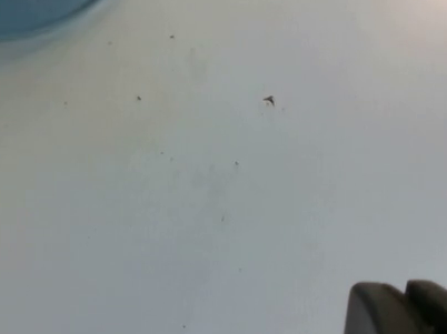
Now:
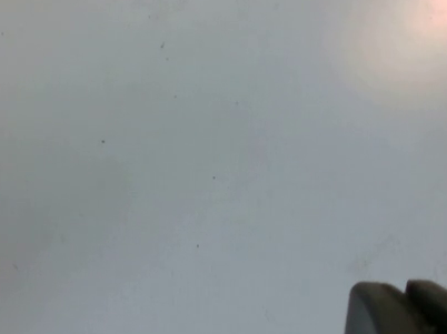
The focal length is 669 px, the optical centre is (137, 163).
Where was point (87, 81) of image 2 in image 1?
[156, 266]
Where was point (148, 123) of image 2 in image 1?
[212, 296]
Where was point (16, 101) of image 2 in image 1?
[101, 299]
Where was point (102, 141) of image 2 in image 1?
[176, 322]
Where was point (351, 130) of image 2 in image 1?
[392, 265]
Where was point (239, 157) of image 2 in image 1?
[293, 313]
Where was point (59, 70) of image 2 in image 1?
[132, 260]
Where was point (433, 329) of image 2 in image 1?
on the gripper
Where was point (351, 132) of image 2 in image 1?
[392, 267]
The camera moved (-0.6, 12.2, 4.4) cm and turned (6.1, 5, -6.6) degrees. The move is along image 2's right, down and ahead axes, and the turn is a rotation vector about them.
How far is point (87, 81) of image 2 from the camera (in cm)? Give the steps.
In image 1: (156, 266)
Lens distortion: small
Corrected for the turn = (156, 266) rotated by (-6.1, -5, 6.6) degrees = (81, 339)
Parallax in y = 339 − 81 = 258 px
Pixels from centre = 339 − 163 = 176 px
Depth = (focal length × move down − pixels from centre × move ahead) / parallax = (669 × 12.2 − 176 × 4.4) / 258 = (8161.8 − 774.4) / 258 = 7387.4 / 258 = 28.6 cm
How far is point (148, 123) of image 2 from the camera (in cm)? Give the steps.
In image 1: (212, 296)
Lens distortion: small
Corrected for the turn = (212, 296) rotated by (-6.1, -5, 6.6) degrees = (134, 376)
Parallax in y = 376 − 123 = 253 px
Pixels from centre = 376 − 163 = 213 px
Depth = (focal length × move down − pixels from centre × move ahead) / parallax = (669 × 12.2 − 213 × 4.4) / 253 = (8161.8 − 937.2) / 253 = 7224.6 / 253 = 28.6 cm
